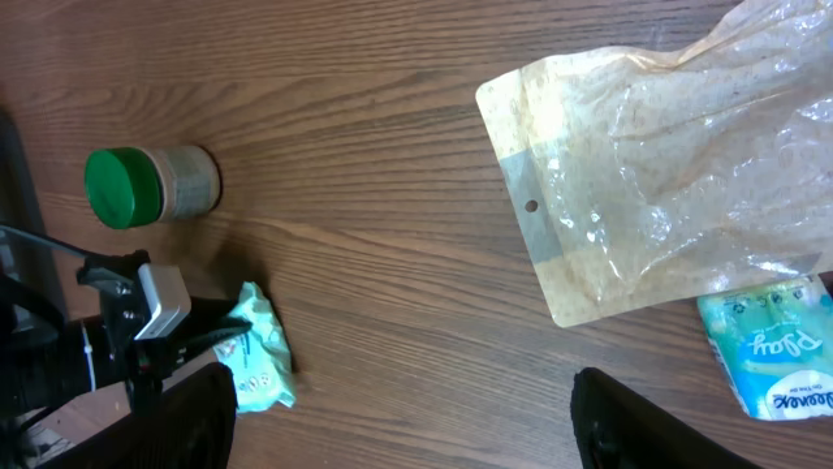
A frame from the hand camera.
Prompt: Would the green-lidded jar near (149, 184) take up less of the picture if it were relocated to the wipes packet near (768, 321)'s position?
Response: no

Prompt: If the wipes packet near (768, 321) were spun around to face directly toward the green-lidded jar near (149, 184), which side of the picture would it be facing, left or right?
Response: left

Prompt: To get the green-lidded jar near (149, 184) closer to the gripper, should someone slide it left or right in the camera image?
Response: right

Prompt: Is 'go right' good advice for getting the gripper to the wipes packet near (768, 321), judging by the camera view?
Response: yes

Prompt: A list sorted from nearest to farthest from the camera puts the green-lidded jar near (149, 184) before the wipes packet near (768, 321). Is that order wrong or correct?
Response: wrong

